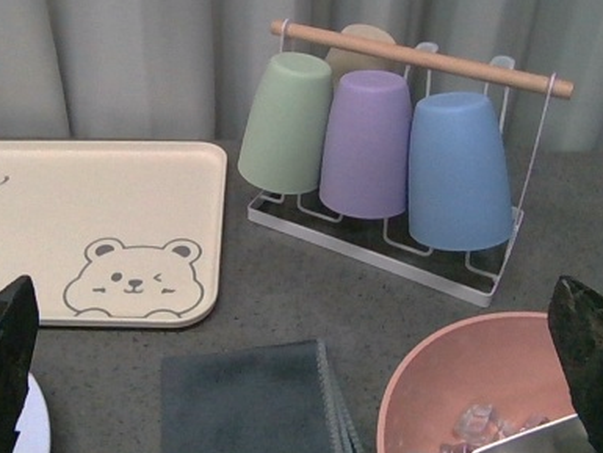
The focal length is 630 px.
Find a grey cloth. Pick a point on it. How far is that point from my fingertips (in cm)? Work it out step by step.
Where the fingertips would meet: pixel (278, 292), depth ≈ 10.0 cm
Grey cloth: pixel (260, 428), depth ≈ 40.4 cm
Forward = object depth - fingertip depth = 40.4 - 10.0 = 30.4 cm
Right of the fingertips ≈ 1.2 cm
Down from the fingertips ≈ 15.7 cm
Straight-line distance = √(forward² + right² + down²) = √(30.4² + 1.2² + 15.7²) = 34.2 cm
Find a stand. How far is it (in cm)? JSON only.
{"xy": [367, 251], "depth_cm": 55.3}
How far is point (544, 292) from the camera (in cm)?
52.1
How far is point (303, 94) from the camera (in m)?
0.514
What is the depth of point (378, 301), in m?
0.515
